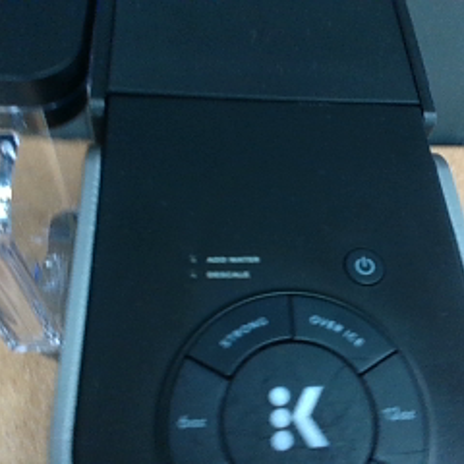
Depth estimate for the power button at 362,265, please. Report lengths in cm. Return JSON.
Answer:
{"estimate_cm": 17.3}
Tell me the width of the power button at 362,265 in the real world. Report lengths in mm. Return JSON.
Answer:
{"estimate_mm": 11}
